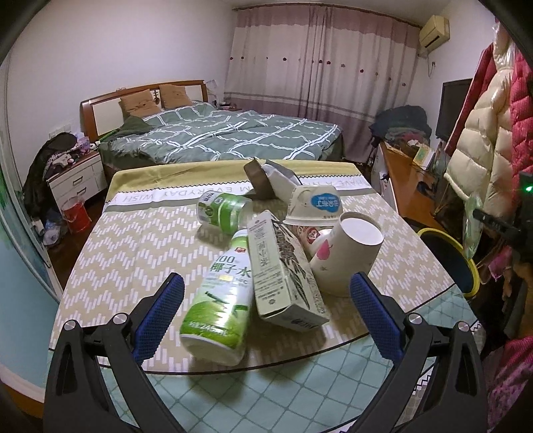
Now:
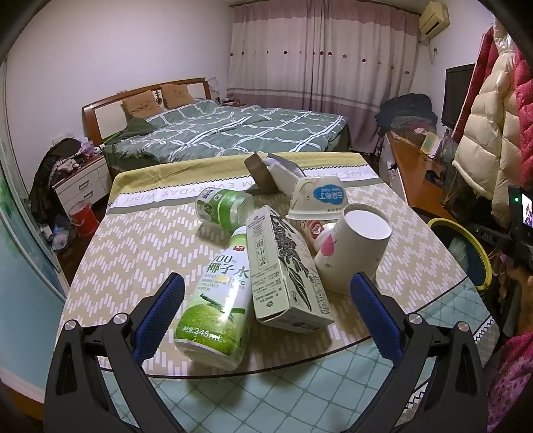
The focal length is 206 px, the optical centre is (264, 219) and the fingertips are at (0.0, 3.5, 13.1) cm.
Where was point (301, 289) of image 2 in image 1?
[300, 289]
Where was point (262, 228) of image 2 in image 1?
[263, 232]
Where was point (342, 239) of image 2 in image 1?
[338, 244]
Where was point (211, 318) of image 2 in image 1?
[217, 314]
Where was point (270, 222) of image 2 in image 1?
[272, 226]
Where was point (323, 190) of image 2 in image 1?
[320, 198]
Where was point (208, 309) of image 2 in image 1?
[213, 305]
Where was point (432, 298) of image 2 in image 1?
[421, 302]
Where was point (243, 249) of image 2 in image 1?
[244, 250]
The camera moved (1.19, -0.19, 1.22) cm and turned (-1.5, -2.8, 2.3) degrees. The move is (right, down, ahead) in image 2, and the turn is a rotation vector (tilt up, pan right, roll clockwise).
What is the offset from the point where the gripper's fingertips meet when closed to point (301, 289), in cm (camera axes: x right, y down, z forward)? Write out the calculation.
Same point in image 1: (300, 289)
Lens distortion: small
Corrected for the turn = (300, 289) rotated by (1.5, 2.8, -2.3) degrees = (313, 282)
Parallax in x = 313 - 301 = 12 px
Pixels from centre = 313 - 264 = 49 px
Depth = (focal length * move right - pixels from centre * move ahead) / parallax = (206 * 1.19 - 49 * 1.22) / 12 = (245.14 - 59.78) / 12 = 185.36 / 12 = 15.4 cm
Right of the camera ~ 2.9 cm
Down from the camera ~ 5.5 cm
From the fingertips = (right, down, depth) - fingertips = (2.9, 5.5, 15.4) - (0.0, 3.5, 13.1) = (2.9, 2.0, 2.3) cm
Would the fingertips close on that exact spot? no
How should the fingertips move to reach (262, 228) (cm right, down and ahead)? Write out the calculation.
Same point in image 1: (263, 232)
Lens distortion: too large to triangulate
Depth ~ 19.3 cm
Right of the camera = (x - centre x) * depth / focal length = (262 - 264) * 19.3 / 206 = -0.2 cm
Down from the camera = (y - centre y) * depth / focal length = (228 - 219) * 19.3 / 206 = 0.8 cm
From the fingertips = (right, down, depth) - fingertips = (-0.2, 0.8, 19.3) - (0.0, 3.5, 13.1) = (-0.2, -2.7, 6.2) cm
Would the fingertips close on that exact spot? no
